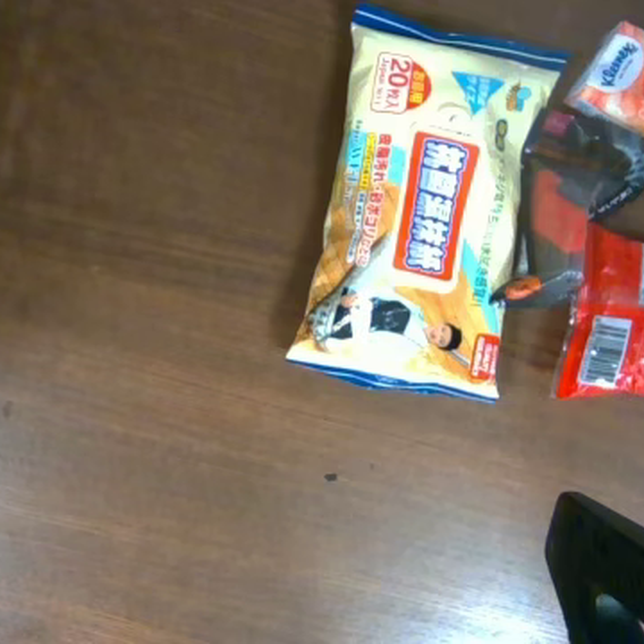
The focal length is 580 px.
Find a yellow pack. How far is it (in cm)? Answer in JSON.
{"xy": [399, 331], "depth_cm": 34.9}
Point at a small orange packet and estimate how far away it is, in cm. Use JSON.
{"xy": [643, 88], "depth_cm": 35.8}
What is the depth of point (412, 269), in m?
0.35
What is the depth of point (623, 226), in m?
0.39
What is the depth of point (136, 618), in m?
0.38
